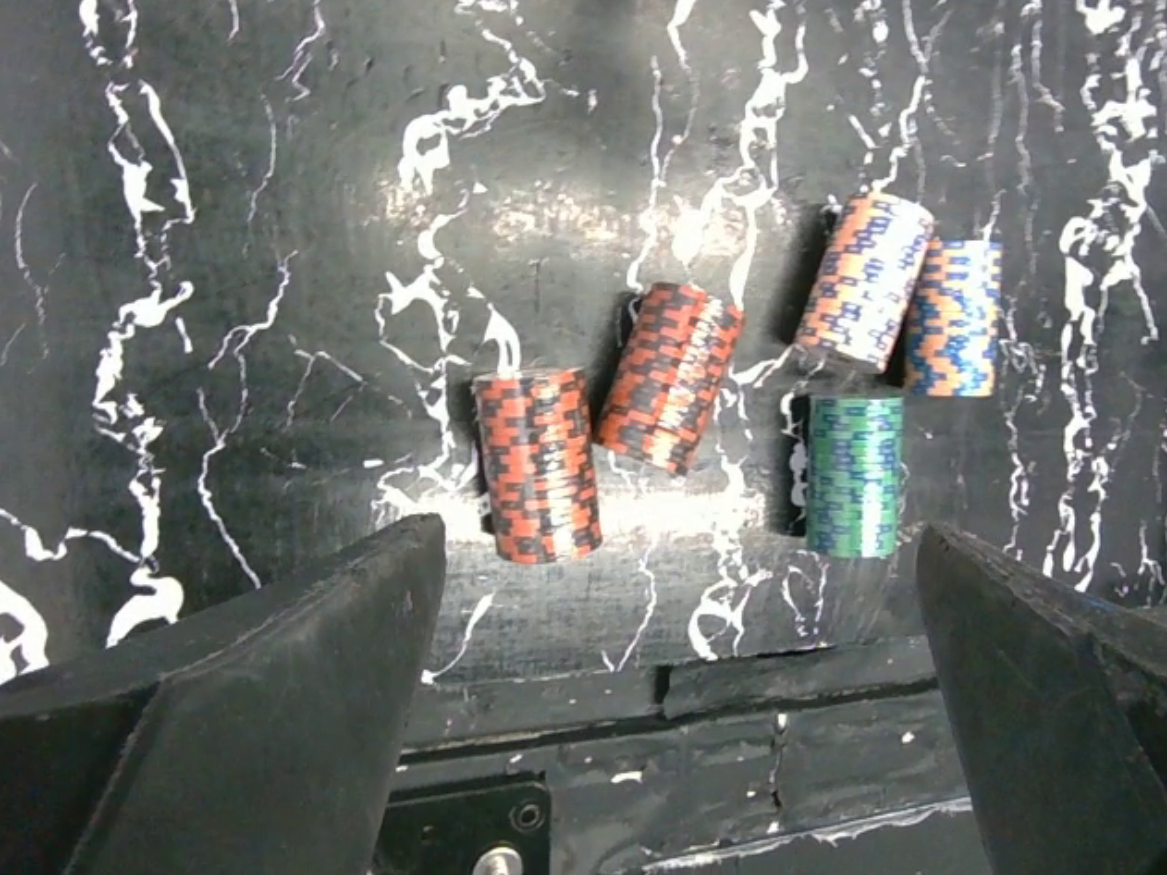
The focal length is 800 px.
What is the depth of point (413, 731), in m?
0.319
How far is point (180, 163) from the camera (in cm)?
25.9
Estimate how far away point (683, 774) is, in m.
0.364
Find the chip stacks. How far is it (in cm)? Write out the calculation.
Pixel: (670, 378)
Edges: (640, 461), (699, 290)
Size in pixels = √((699 − 640)² + (461 − 290)²) = 181 px
Real size ≈ 6.6 cm
Depth = focal length × real size / size in pixels = 800 × 6.6 / 181 = 29.2 cm
